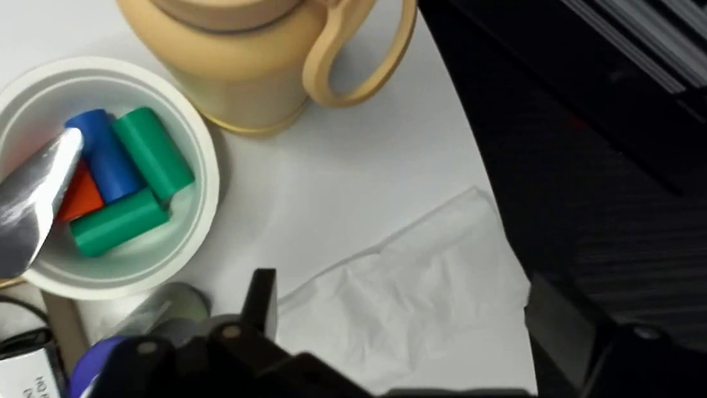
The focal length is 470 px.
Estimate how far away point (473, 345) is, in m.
0.394
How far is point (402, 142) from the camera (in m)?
0.374
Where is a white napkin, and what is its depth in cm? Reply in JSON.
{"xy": [377, 315], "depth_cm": 38.5}
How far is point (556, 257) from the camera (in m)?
1.201
